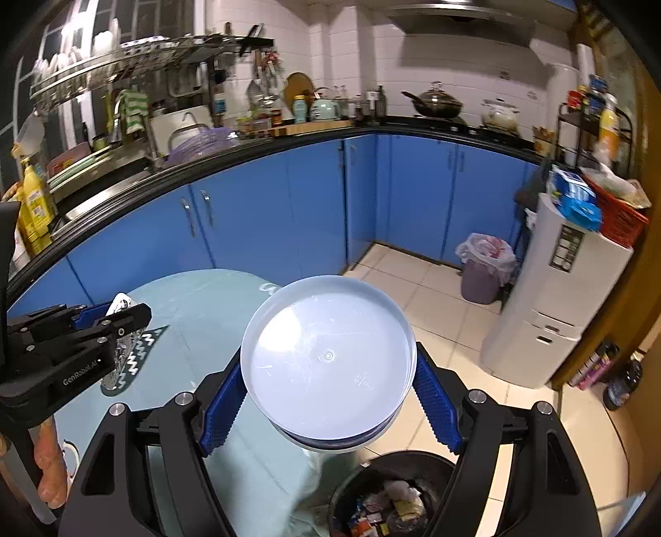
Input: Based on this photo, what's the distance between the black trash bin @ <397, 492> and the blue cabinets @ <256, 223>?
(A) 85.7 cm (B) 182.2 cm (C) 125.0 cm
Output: A
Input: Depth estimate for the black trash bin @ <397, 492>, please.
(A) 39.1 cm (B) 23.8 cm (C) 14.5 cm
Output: A
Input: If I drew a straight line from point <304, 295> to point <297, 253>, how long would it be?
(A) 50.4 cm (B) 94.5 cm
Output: B
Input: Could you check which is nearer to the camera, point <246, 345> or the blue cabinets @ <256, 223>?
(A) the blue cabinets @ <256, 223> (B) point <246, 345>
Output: B
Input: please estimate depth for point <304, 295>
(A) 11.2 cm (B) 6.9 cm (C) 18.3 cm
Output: A
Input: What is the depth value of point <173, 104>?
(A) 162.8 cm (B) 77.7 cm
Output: B
